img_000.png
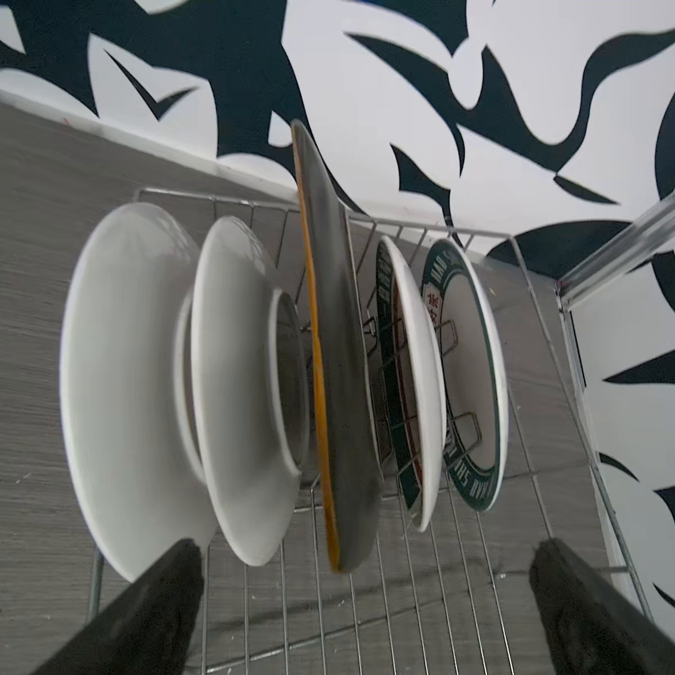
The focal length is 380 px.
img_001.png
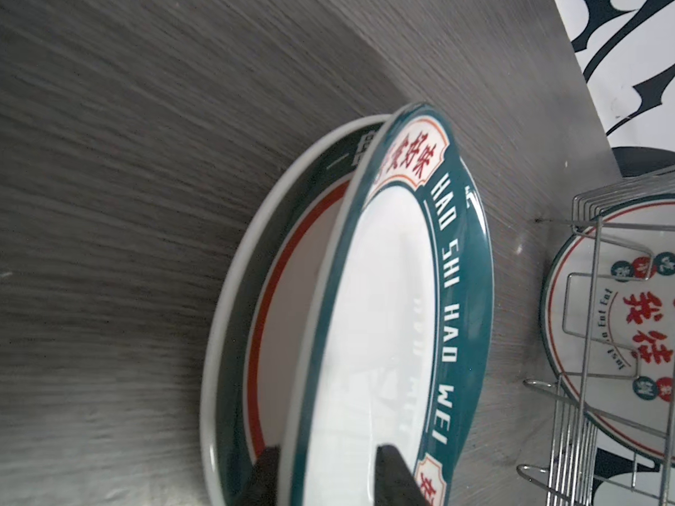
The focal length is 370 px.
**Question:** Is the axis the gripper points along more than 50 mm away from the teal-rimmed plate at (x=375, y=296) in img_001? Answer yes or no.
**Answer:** no

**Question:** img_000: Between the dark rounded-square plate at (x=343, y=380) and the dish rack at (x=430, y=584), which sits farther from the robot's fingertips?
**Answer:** the dish rack

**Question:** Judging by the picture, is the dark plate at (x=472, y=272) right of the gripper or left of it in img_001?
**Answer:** right

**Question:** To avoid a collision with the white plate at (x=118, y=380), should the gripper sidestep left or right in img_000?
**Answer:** right

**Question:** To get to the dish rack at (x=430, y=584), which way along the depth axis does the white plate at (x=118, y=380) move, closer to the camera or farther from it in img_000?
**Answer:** farther

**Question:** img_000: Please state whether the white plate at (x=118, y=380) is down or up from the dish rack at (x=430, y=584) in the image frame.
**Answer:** up

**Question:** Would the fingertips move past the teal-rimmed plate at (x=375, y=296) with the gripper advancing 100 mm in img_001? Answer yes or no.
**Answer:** yes

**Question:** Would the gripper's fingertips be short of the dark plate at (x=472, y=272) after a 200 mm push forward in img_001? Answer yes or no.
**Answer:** no

